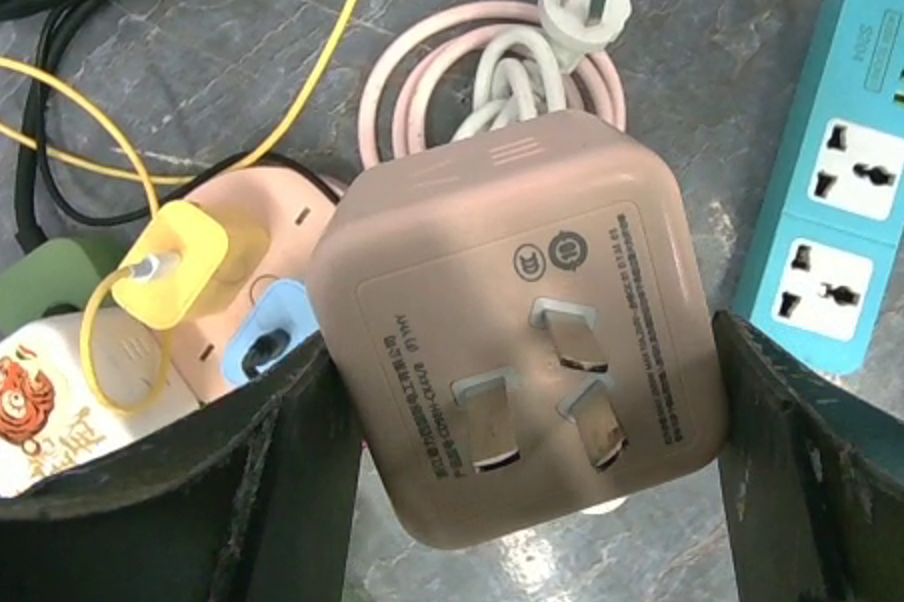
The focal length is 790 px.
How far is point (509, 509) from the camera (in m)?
0.123
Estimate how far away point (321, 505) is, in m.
0.110
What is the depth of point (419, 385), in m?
0.116
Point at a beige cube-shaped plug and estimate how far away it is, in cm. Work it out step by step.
Pixel: (507, 293)
Endpoints: (347, 381), (694, 267)
Size in pixels = sqrt((694 - 347)^2 + (381 - 267)^2) = 365 px
Real size ≈ 5.4 cm
Depth = focal length * real size / size in pixels = 790 * 5.4 / 365 = 11.7 cm
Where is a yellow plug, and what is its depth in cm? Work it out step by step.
Pixel: (213, 253)
Endpoints: (150, 325), (223, 215)
Size in pixels = sqrt((223 - 150)^2 + (325 - 215)^2) = 132 px
Real size ≈ 4.4 cm
Depth = focal length * real size / size in pixels = 790 * 4.4 / 132 = 26.3 cm
